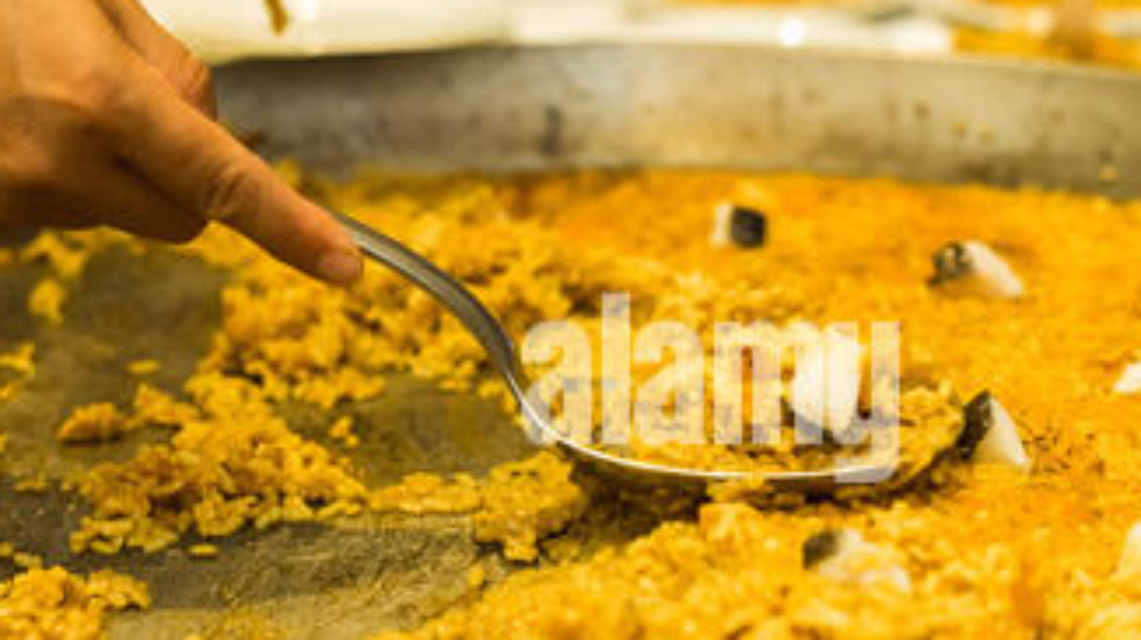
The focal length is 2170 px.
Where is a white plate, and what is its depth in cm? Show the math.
Position in the image: (334, 12)
Edges: (155, 12), (509, 12)
Apparent size = 509 − 155 = 354 px
Actual size ≈ 16.9 cm
Depth = focal length × actual size ÷ apparent size = 2170 × 16.9 ÷ 354 = 103.6 cm
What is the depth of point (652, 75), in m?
0.965
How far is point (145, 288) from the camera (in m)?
0.870
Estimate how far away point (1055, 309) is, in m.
0.818
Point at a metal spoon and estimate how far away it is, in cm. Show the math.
Position in the image: (533, 407)
Edges: (330, 211), (862, 484)
Apparent size = √((862 − 330)² + (484 − 211)²) = 598 px
Actual size ≈ 20.1 cm
Depth = focal length × actual size ÷ apparent size = 2170 × 20.1 ÷ 598 = 72.9 cm
